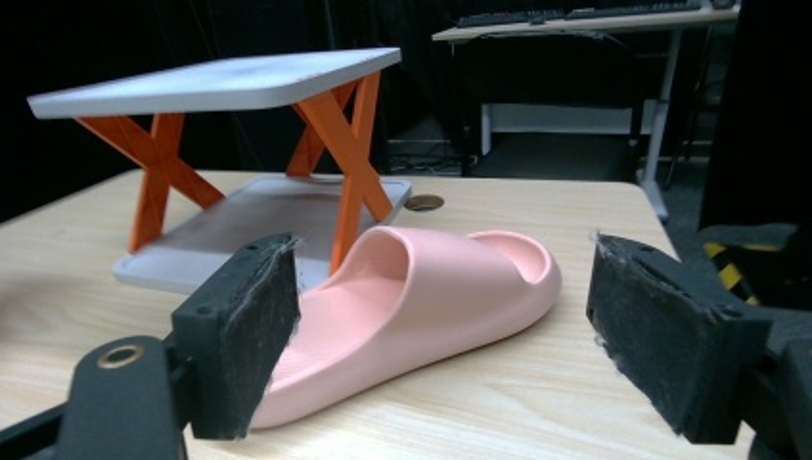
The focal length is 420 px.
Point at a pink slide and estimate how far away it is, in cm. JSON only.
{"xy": [431, 292], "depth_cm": 25.2}
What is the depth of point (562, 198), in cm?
48.7
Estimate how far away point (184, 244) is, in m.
0.437
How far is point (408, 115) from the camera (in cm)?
250.6
